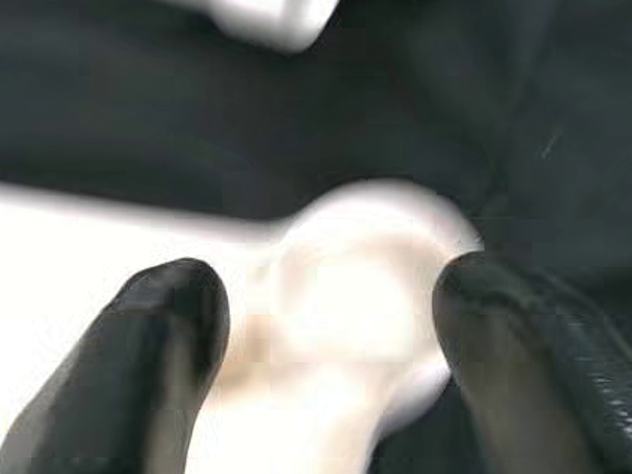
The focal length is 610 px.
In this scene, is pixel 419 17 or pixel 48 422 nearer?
pixel 48 422

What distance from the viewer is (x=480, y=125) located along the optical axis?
0.184 meters

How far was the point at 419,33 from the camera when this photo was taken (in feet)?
0.677

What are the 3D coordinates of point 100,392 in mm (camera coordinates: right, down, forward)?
(-22, 16, 61)

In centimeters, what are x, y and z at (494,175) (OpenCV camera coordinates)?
(5.0, -1.7, 17.4)

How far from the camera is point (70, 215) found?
7.27 inches

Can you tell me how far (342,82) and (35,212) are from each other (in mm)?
106

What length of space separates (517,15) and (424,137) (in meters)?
0.063

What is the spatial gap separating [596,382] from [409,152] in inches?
4.86

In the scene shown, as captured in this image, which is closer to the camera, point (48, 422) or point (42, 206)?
point (48, 422)

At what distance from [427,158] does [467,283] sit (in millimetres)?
94

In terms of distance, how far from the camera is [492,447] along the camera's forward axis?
7.8cm

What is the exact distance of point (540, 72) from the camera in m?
0.196

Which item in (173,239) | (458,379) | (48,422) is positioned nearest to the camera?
(48,422)

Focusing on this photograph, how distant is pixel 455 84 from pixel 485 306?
0.128 metres

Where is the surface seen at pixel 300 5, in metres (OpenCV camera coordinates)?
(-0.005, -0.083, 0.217)

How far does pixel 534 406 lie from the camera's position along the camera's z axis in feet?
0.223

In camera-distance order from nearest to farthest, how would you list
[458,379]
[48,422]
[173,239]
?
[48,422] < [458,379] < [173,239]

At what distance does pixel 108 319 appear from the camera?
7.4cm

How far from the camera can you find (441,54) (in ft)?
0.659

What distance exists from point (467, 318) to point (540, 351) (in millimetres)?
19

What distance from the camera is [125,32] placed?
21.8 cm

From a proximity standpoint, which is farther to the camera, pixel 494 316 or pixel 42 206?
pixel 42 206
